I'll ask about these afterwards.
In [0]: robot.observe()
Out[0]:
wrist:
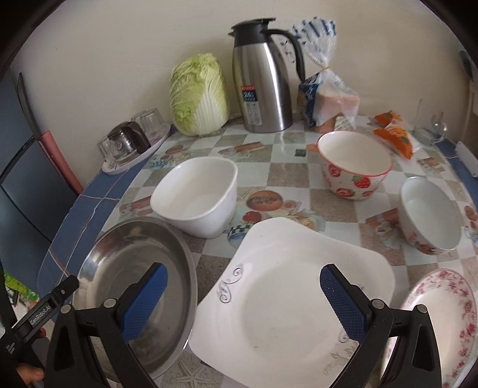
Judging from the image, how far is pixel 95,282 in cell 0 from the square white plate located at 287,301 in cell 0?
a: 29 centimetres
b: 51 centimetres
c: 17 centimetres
a
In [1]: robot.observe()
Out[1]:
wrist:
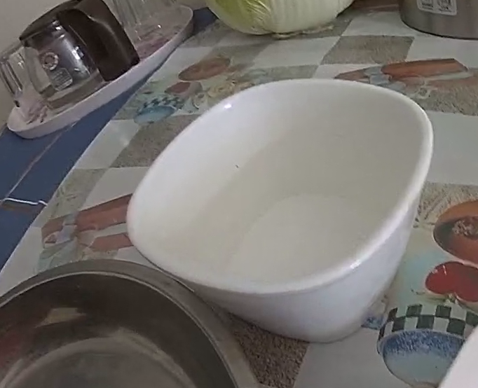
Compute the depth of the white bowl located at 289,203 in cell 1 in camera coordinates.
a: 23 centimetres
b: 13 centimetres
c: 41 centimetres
a
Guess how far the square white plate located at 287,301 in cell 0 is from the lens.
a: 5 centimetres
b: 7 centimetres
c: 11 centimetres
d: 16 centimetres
d
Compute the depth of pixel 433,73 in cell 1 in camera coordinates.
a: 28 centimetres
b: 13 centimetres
a
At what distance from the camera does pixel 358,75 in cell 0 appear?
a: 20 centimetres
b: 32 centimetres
b
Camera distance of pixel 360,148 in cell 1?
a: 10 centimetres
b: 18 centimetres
b
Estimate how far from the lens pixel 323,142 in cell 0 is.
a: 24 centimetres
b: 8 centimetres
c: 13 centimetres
a
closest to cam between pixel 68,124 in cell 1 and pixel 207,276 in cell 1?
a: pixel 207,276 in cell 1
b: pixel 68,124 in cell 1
a
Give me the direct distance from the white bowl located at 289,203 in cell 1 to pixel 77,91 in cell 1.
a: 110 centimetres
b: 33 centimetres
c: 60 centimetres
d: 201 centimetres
b
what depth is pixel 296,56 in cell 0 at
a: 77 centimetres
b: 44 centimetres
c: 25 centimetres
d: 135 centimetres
c
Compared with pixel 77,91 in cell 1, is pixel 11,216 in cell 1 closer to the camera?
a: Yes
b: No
a
